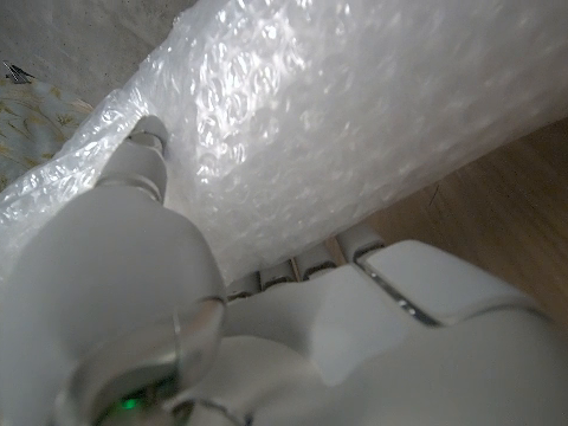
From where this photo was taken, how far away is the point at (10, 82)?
0.661 metres.
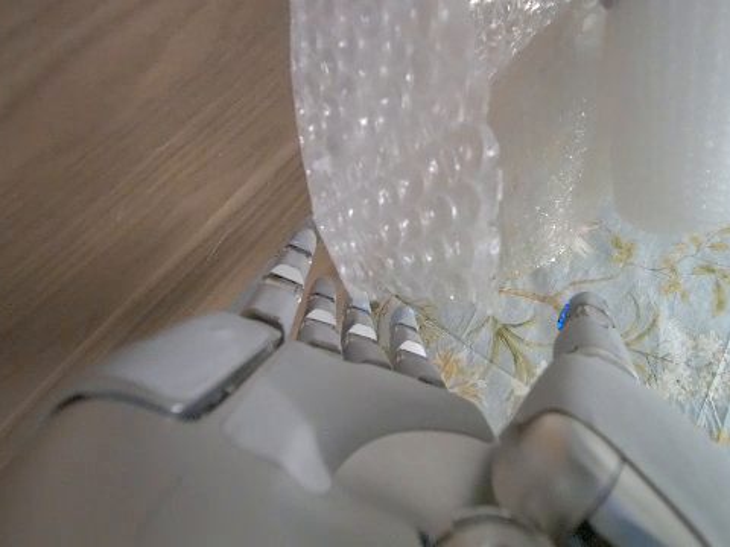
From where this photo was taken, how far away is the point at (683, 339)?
0.437 metres.
